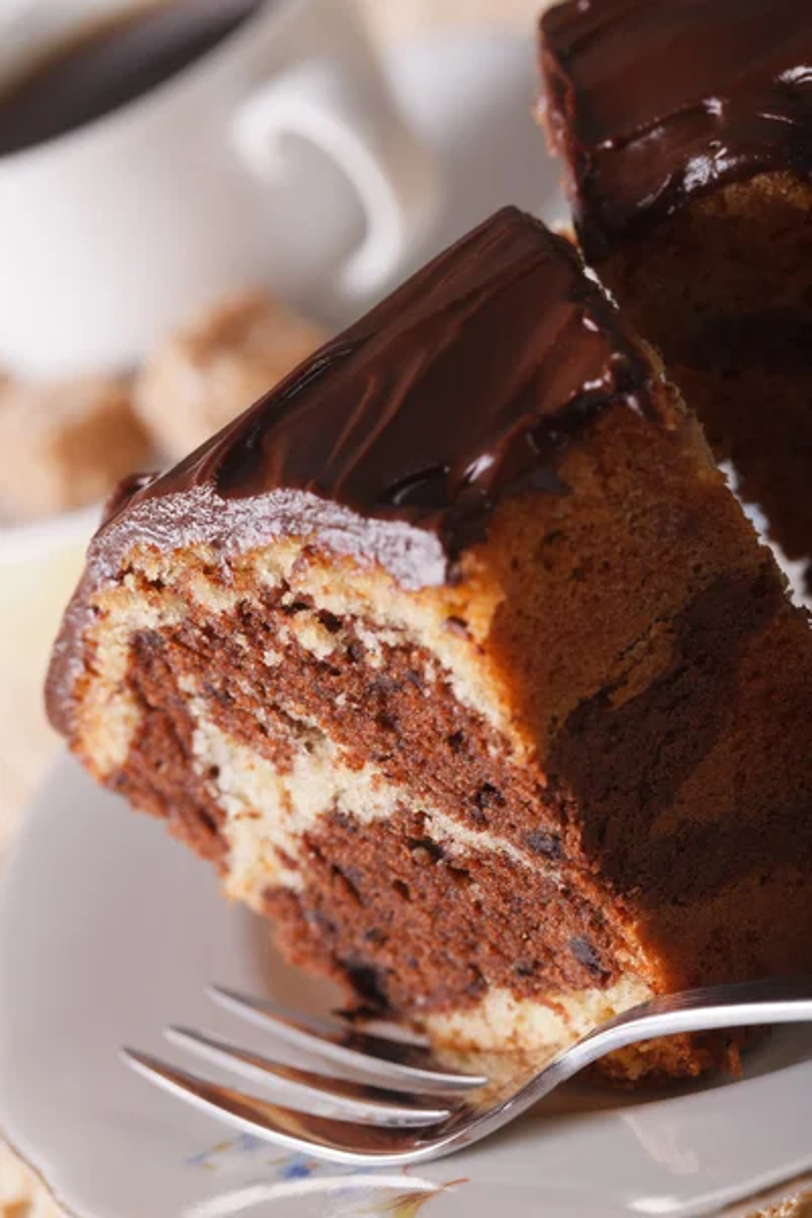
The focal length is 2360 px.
Query: Let's figure out how wide the fork tine at pixel [285, 1121] is. Answer in mm. Roughly is fine. Number only.
Result: 3
Query: Width across the cup handle, please. Answer in mm. Roughly is fine. Number only.
Result: 19
Query: What's the as-the-crow-flies distance from the cup handle at pixel [354, 153] to the fork tine at pixel [285, 1121], in mm? Roughly is fine. Number only.
Result: 134
